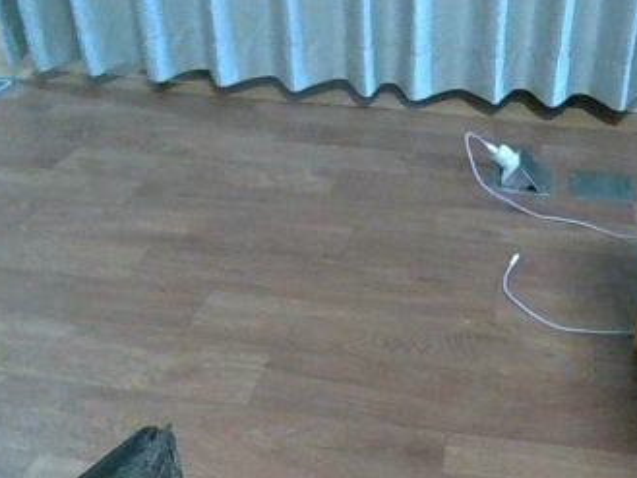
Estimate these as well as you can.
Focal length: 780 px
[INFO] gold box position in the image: no gold box visible
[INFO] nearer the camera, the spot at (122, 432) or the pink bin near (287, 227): not in the image
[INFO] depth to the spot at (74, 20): 1.88 m
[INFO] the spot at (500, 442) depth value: 0.86 m
